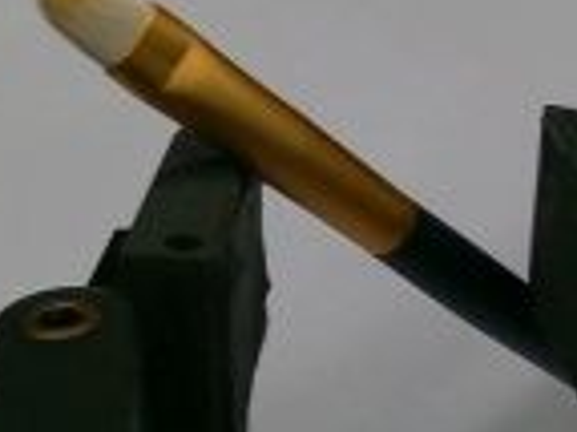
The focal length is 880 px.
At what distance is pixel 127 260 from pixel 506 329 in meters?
0.058

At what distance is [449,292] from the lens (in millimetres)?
107

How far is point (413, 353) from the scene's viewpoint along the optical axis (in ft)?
0.751

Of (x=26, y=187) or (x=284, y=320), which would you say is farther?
(x=26, y=187)

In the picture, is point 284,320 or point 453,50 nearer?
point 284,320

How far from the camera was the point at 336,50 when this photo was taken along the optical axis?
31.6cm

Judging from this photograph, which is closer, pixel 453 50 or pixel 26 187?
pixel 26 187

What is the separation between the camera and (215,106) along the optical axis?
9.1cm

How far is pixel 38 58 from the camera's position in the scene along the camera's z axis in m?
0.298

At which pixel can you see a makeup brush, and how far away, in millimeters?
(296, 147), 94 millimeters

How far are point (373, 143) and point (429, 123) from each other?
24 millimetres

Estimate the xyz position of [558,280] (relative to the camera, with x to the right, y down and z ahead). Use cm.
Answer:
(3.1, 0.7, 9.9)

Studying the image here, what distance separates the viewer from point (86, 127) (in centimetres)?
27.7

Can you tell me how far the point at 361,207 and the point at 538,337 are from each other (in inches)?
1.37

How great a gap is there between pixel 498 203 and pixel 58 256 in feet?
0.431

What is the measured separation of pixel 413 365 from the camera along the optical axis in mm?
226

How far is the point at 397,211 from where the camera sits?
0.100m

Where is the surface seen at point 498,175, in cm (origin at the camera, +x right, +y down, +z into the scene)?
(6.8, -1.3, 27.9)
